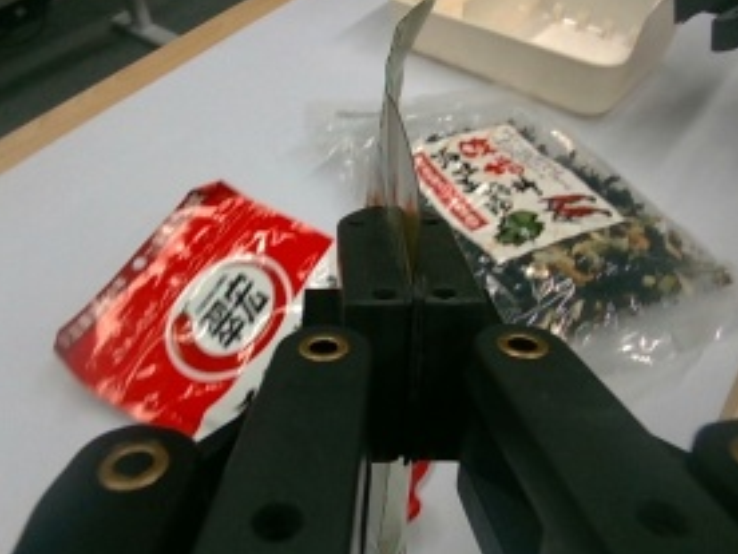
(1) From where this photo was taken, how far away is the spot at pixel 573,426, in centimetres?
Solution: 6.2 cm
(2) What's the 3D distance the spot at pixel 691,274 to the spot at pixel 44,456, in centimetres?
Solution: 37.9 cm
(3) Check which of the spot at pixel 105,378 and the spot at pixel 49,156 is farther from the camera.
Solution: the spot at pixel 49,156
(4) Report the point-to-point distance between the spot at pixel 49,156 and the spot at pixel 573,426. (in centimetres)
Solution: 50.1 cm
(5) closer one? the spot at pixel 44,456 / the spot at pixel 455,301
Solution: the spot at pixel 455,301
(6) Give me the depth of the spot at pixel 621,426. (in centimetres)
Solution: 6.2 cm
